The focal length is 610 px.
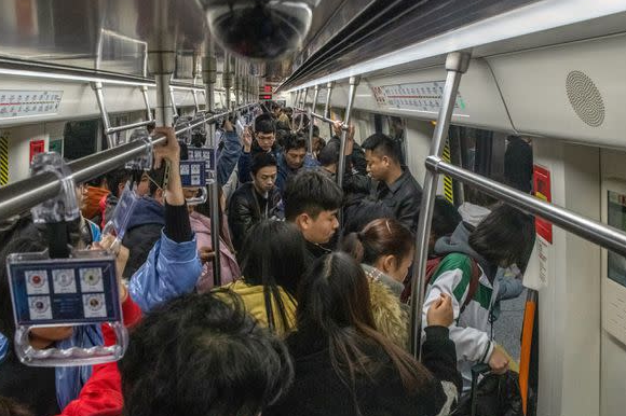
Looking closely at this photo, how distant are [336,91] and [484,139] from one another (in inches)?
142

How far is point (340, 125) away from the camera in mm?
4709

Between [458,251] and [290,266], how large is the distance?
108cm

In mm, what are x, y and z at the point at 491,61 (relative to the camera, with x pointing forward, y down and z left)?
(2559, -595, -726)

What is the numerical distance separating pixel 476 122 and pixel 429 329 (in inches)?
49.5

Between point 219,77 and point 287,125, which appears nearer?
point 219,77

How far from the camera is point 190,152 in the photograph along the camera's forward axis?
3.08m

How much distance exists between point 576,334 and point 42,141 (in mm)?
4618

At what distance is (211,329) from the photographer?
121cm

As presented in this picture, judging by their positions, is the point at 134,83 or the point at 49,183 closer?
the point at 49,183

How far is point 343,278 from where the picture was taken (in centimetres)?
196

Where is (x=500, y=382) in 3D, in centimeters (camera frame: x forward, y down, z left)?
(273, 77, -82)

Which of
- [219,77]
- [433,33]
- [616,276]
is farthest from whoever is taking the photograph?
[219,77]

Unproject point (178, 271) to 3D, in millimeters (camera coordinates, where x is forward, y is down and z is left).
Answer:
(2202, 230, 490)

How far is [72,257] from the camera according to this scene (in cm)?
100

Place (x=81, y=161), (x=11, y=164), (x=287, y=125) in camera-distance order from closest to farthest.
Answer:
(x=81, y=161)
(x=11, y=164)
(x=287, y=125)

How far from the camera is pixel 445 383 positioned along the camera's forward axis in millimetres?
2122

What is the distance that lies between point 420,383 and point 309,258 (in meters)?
0.96

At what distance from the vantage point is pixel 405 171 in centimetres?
470

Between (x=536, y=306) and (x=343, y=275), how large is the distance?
1.51 meters

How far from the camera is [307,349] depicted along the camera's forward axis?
192 cm

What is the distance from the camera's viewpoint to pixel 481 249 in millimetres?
3010

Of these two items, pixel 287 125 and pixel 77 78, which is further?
pixel 287 125
